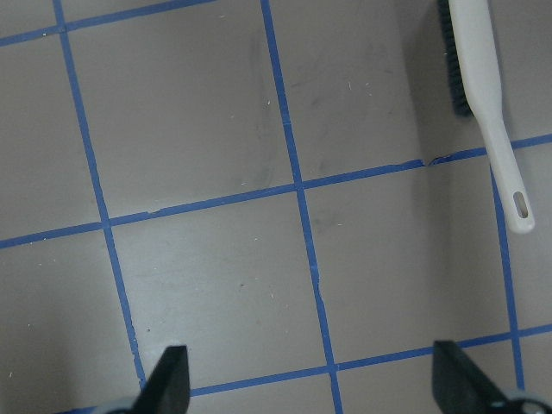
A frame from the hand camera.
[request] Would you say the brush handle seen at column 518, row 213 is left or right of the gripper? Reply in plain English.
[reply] From the hand's current position, the brush handle seen at column 518, row 213 is to the right.
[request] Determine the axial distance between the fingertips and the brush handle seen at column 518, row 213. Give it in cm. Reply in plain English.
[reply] The remaining forward travel before the fingers are even with the brush handle seen at column 518, row 213 is 25 cm.
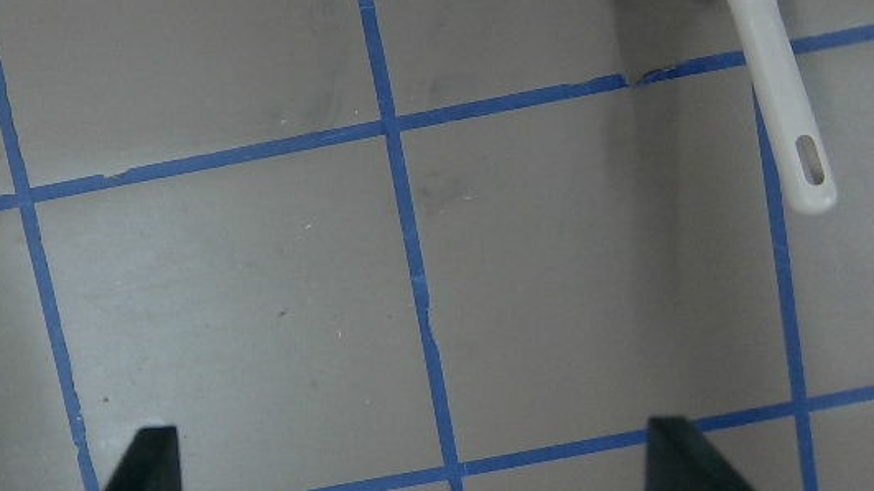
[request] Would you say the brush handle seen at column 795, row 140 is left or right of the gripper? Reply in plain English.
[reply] From the hand's current position, the brush handle seen at column 795, row 140 is to the right.
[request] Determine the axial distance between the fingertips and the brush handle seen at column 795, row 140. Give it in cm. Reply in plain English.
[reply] The remaining forward travel before the fingers are even with the brush handle seen at column 795, row 140 is 26 cm.
